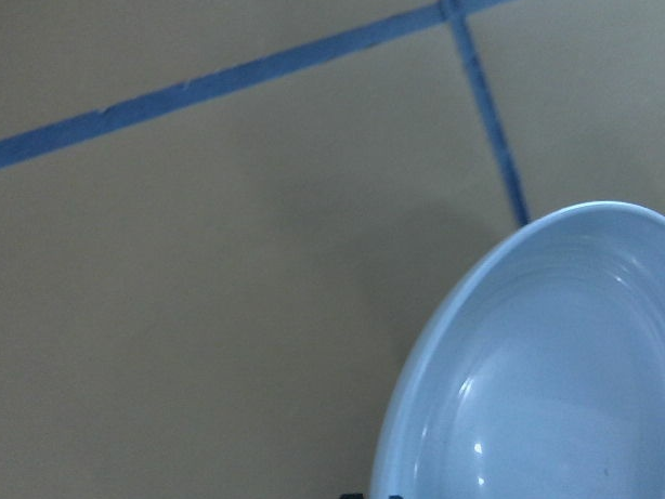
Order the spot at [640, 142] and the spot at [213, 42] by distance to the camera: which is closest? the spot at [213, 42]
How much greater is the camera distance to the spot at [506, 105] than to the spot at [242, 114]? 5.1 cm
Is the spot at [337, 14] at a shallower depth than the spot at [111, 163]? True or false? false
